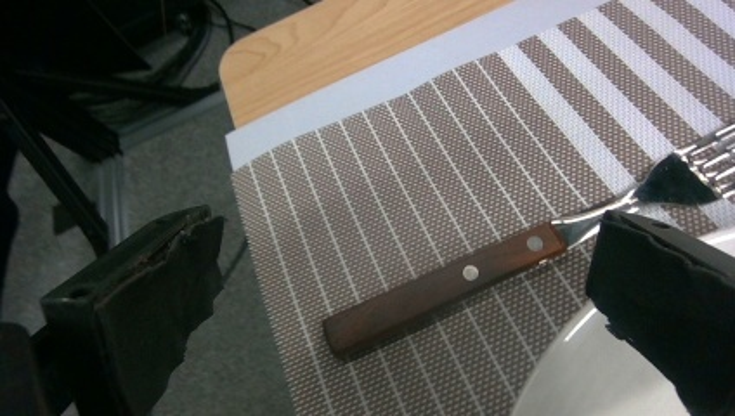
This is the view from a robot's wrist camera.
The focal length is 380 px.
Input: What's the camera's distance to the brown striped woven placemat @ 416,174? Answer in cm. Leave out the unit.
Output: 17.3
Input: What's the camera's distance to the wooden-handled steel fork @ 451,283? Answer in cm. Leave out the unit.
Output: 14.4
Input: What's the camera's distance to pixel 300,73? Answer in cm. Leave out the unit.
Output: 24.2
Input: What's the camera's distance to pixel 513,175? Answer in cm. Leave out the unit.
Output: 16.4
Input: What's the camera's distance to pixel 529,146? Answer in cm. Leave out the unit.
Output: 16.8
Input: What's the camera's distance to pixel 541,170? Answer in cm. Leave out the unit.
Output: 16.2
